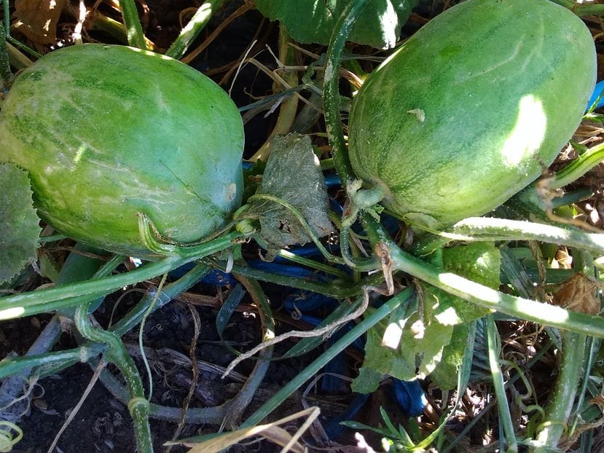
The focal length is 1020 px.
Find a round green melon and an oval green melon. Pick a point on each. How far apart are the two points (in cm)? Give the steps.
Round green melon: pixel (472, 107), depth ≈ 64.5 cm
Oval green melon: pixel (124, 145), depth ≈ 66.1 cm
Gap across the image ≈ 22.3 cm
Depth gap = 66.1 - 64.5 = 1.6 cm
Distance = √(gap across the image² + depth gap²) = √(22.3² + 1.6²) = 22.4 cm
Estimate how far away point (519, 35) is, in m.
0.654
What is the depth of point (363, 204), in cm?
66.5
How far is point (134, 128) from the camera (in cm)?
66.5
